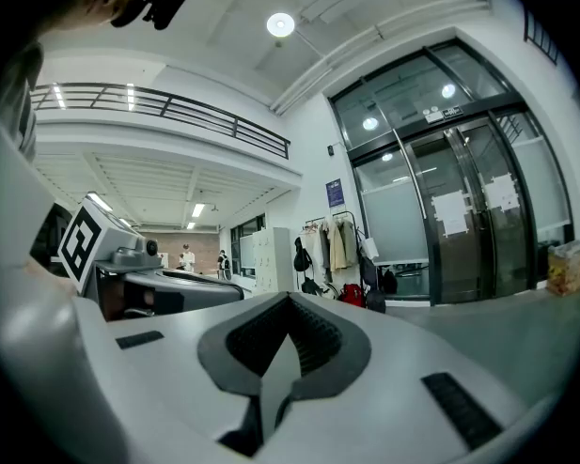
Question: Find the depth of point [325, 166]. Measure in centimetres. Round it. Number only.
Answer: 242

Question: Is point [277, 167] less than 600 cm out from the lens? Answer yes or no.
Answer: yes

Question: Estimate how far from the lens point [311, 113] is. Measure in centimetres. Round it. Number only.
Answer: 262

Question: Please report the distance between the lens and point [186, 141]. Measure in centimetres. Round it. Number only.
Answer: 143

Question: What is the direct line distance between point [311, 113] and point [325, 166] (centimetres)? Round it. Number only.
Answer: 153

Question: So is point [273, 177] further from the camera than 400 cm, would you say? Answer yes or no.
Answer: no

